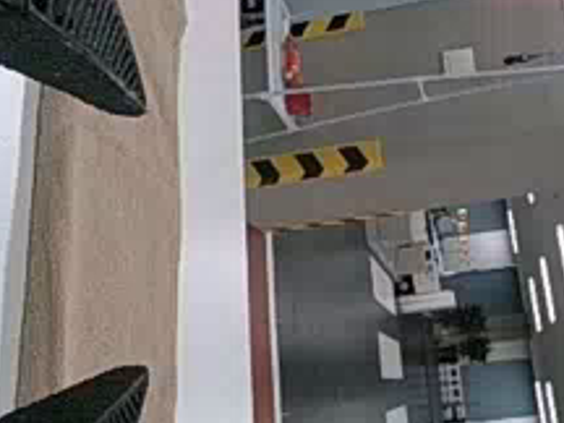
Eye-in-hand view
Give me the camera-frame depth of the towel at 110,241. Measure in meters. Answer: Looks like 0.443 meters.
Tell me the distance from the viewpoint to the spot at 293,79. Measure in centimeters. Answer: It's roughly 224.1 centimeters from the lens.
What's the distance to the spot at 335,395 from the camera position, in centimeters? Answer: About 434.5 centimeters.
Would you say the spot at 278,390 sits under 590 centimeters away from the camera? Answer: Yep.
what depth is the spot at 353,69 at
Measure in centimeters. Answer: Looks like 241.0 centimeters.
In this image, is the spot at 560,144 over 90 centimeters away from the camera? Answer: Yep.
